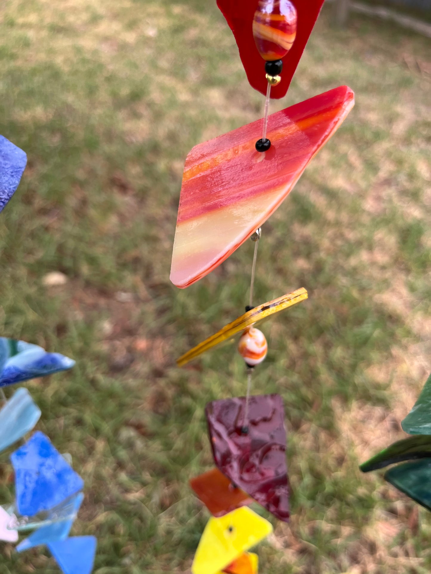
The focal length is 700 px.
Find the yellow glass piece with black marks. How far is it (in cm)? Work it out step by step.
Position in the image: (245, 322)
Edges: (176, 361), (305, 290)
Size in pixels = √((305 - 176)² + (361 - 290)²) = 147 px
Real size ≈ 4.9 cm
Depth = focal length · real size / size in pixels = 700 · 4.9 / 147 = 23.3 cm
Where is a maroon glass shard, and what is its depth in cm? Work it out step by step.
Position in the image: (252, 448)
Edges: (233, 399), (283, 520)
Size in pixels = √((283 - 233)² + (520 - 399)²) = 131 px
Real size ≈ 5.3 cm
Depth = focal length · real size / size in pixels = 700 · 5.3 / 131 = 28.3 cm
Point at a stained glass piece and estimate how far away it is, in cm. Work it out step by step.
Position in the image: (246, 180)
Edges: (171, 279), (341, 86)
Size in pixels = √((341 - 171)² + (279 - 86)²) = 257 px
Real size ≈ 7.9 cm
Depth = focal length · real size / size in pixels = 700 · 7.9 / 257 = 21.5 cm
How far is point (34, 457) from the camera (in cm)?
28.0
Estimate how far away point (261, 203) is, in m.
0.205
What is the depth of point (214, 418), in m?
0.287
